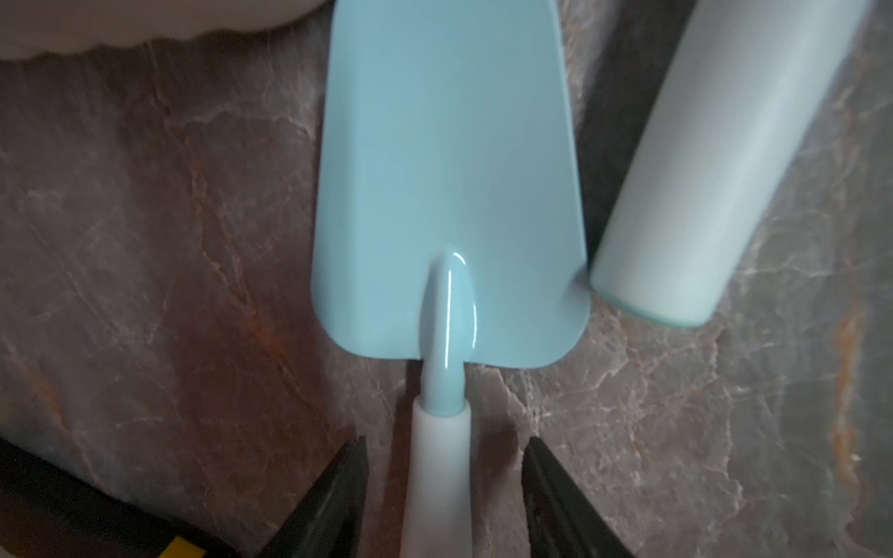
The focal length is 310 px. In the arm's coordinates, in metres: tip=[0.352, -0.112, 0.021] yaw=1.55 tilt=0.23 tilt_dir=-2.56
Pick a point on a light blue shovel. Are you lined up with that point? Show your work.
Light blue shovel: pixel (449, 168)
Spot straight below the gripper: (443, 454)
Gap right in the image ≈ 0.000 m
Gap up in the image ≈ 0.077 m
Image right, in the arm's axes = (cos(yaw), sin(yaw)) = (cos(1.55), sin(1.55)) = (0.021, 1.000)
Image up, in the arm's axes = (-sin(yaw), cos(yaw)) = (-1.000, 0.021)
Move = gap right * image right + gap up * image up = 0.000 * (0.021, 1.000) + 0.077 * (-1.000, 0.021) = (-0.077, 0.002) m
New position = tip + move = (0.352, -0.112) + (-0.077, 0.002) = (0.275, -0.110) m
Distance to move = sqrt((-0.077)^2 + 0.002^2) = 0.077 m
Lined up (within 0.02 m)? 0.077 >= 0.02, so no
